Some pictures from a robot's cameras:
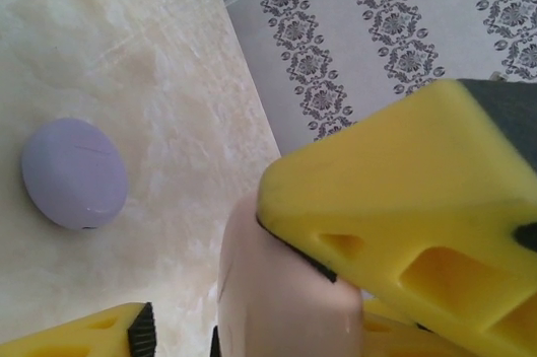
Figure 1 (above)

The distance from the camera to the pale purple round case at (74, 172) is 159 millimetres.
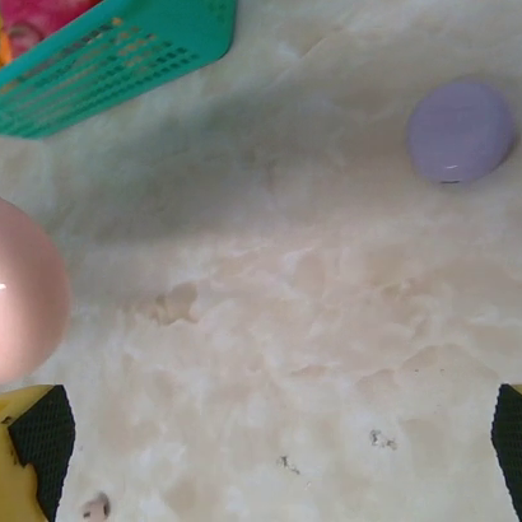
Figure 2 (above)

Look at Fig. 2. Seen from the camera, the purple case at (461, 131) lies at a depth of 226 millimetres.
